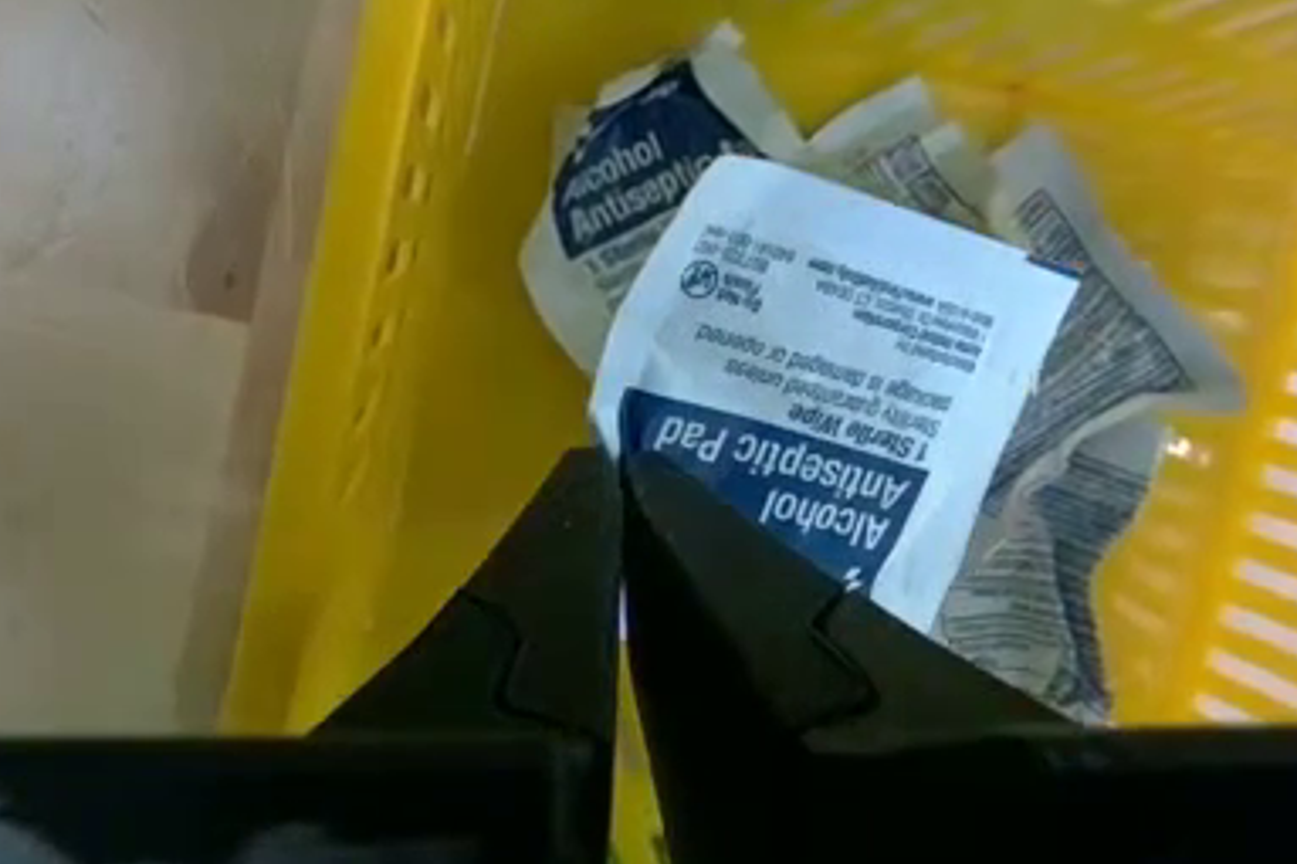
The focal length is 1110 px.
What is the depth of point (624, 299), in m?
0.12
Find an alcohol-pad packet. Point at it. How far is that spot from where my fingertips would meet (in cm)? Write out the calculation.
Where the fingertips would meet: at (640, 518), depth ~ 10.9 cm
Alcohol-pad packet: at (831, 333), depth ~ 12.7 cm
Ahead = object depth - fingertip depth = 12.7 - 10.9 = 1.8 cm
Right of the fingertips ~ 2.4 cm
Down from the fingertips ~ -1.8 cm
Distance = sqrt(ahead**2 + right**2 + down**2) = sqrt(1.8**2 + 2.4**2 + (-1.8)**2) = 3.5 cm
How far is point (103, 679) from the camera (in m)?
0.14
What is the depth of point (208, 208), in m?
0.14
